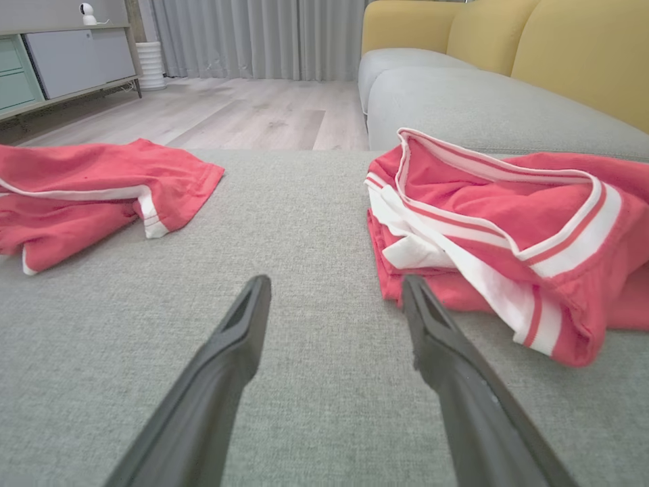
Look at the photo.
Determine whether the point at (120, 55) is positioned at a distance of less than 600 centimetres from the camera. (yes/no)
Yes.
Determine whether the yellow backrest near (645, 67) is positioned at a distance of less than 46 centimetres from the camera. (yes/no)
No.
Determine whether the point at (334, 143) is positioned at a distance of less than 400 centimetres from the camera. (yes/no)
Yes.
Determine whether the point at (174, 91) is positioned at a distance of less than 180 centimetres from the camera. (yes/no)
No.
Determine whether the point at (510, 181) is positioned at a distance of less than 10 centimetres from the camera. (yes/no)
No.
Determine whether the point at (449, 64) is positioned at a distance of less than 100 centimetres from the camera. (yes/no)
No.
